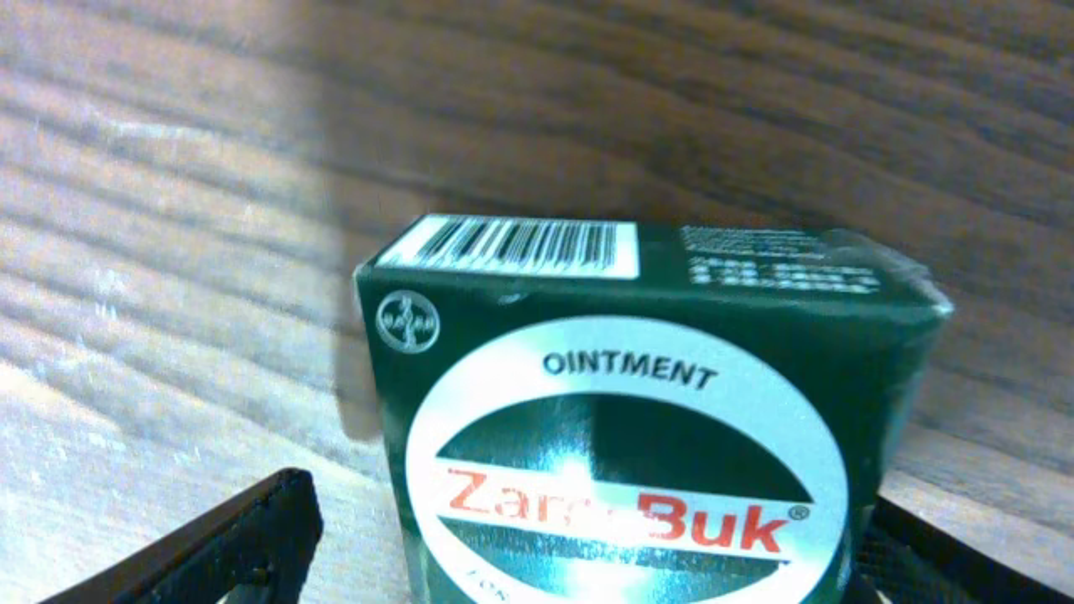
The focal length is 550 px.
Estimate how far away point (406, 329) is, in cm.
6.2
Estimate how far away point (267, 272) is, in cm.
9.5
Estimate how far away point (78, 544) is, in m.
0.140
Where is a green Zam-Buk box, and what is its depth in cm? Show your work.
Location: (646, 376)
Opposite edges: (383, 409), (907, 407)
Size in pixels = sqrt((907 - 383)^2 + (409 - 407)^2) = 524 px
Actual size ≈ 5.9 cm
Depth = focal length * actual size / size in pixels = 550 * 5.9 / 524 = 6.2 cm
